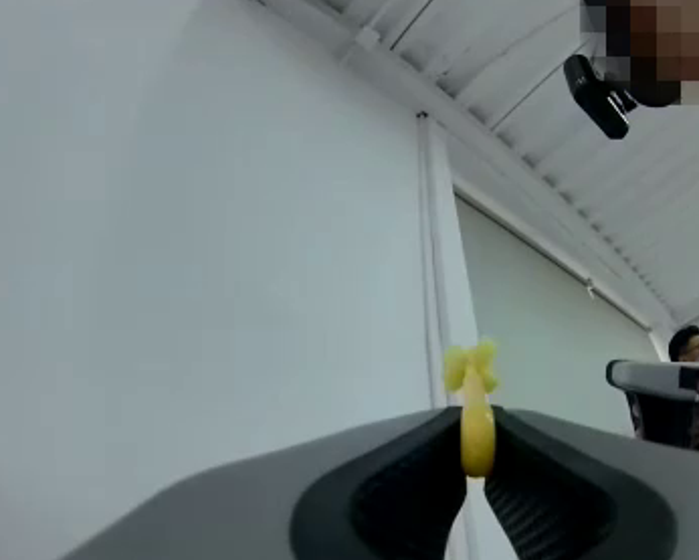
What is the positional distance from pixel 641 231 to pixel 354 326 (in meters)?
2.975

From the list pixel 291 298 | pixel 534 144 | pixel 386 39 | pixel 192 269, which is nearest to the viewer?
pixel 192 269

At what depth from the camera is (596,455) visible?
0.053 metres

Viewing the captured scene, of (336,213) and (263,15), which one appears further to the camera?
(263,15)

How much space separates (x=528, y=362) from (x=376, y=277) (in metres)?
0.872

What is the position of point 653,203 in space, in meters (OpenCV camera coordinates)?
(2.480, -0.654, 1.655)

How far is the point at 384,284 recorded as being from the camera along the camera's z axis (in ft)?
2.169

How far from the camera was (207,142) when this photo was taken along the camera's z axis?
616 millimetres

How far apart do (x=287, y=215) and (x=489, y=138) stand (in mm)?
1434

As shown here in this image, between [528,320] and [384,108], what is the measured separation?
1.193m

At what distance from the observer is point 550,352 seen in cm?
122.0

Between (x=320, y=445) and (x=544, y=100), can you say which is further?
(x=544, y=100)

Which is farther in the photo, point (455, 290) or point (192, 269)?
point (455, 290)

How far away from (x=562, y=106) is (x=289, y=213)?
5.855 ft

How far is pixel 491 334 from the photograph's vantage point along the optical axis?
1083mm

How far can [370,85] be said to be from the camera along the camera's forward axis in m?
1.289

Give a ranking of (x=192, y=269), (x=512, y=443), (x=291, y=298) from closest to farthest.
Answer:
(x=512, y=443) < (x=192, y=269) < (x=291, y=298)

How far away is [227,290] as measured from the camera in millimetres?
483

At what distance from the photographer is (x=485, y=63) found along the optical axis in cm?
131.4

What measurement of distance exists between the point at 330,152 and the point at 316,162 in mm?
86

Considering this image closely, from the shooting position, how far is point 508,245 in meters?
1.603

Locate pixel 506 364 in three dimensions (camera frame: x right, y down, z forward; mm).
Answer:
(565, 334, 1022)

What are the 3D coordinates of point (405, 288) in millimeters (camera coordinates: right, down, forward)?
(122, 19, 685)
